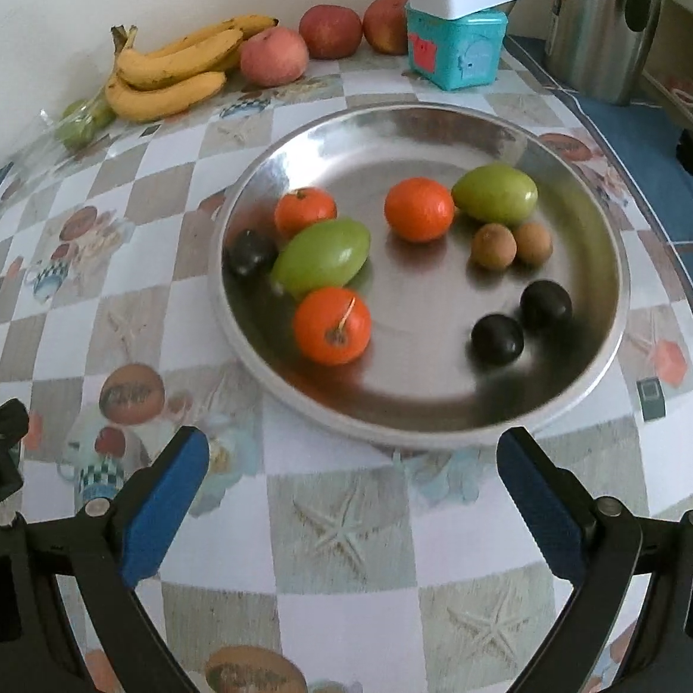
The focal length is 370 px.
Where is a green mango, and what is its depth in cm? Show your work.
Location: (327, 253)
Edge pixels: (271, 271), (370, 242)
Apparent span = √((370 - 271)² + (271 - 242)²) = 103 px
Actual span ≈ 5.2 cm
Depth = focal length × actual span / apparent span = 370 × 5.2 / 103 = 18.7 cm
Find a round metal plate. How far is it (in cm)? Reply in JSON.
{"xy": [416, 390], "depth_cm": 17.0}
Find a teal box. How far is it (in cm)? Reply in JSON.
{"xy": [459, 54], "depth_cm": 24.3}
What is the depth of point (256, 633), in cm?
12.5
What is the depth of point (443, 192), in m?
0.184
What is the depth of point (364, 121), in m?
0.227
